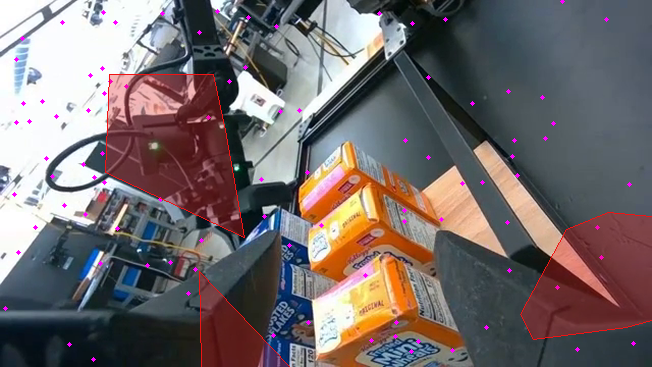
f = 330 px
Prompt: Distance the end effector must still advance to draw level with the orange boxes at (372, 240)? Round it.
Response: To be level with the orange boxes at (372, 240), the gripper must still advance 11cm.

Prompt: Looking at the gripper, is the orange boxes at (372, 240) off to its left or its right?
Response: Relative to my fingers, the orange boxes at (372, 240) are on my right.

